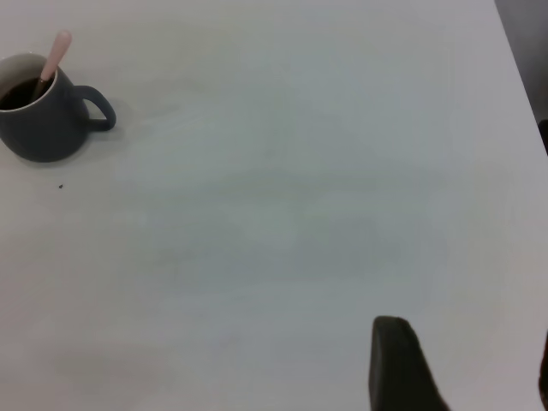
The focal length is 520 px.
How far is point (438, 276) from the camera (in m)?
0.496
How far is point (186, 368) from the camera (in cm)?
46.1
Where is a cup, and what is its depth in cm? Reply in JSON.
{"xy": [44, 124], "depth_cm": 53.4}
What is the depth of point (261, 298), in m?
0.491
